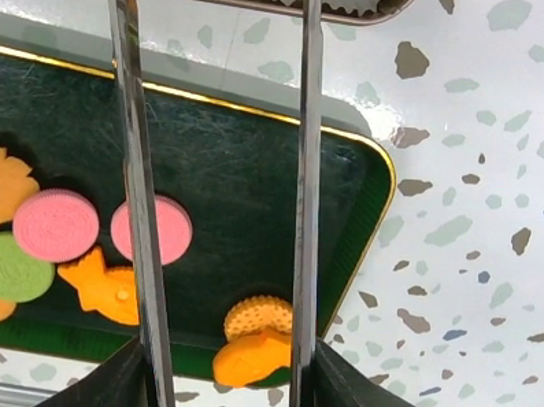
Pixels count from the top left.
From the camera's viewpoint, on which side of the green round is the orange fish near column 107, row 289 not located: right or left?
Left.
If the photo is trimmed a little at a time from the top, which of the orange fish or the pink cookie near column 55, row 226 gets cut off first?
The pink cookie.
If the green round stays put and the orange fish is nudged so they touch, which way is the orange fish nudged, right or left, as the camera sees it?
Left.
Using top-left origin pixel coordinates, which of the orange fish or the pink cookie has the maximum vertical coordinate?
The orange fish.
